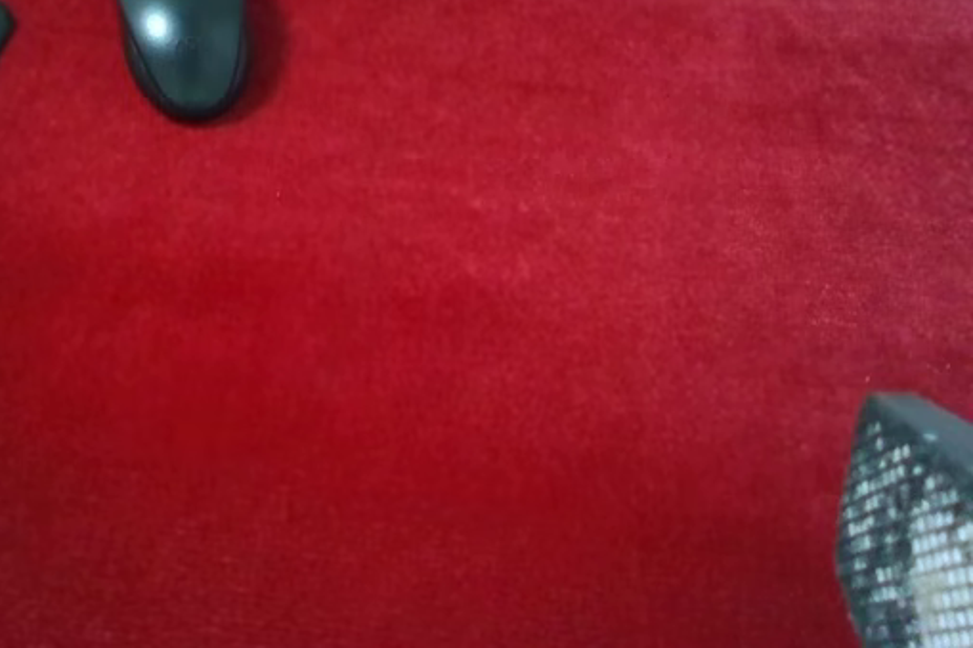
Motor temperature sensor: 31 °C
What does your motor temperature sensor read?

31 °C.

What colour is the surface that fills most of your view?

Red.

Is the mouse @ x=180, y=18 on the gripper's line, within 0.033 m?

Nope

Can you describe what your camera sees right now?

I see a red fabric-like surface with part of a dark computer mouse at the top left and a dark object with a pale, grid-like textured face at the bottom right.

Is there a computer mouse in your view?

Yes, part of a computer mouse is in view.

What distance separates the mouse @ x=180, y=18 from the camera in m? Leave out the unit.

0.475

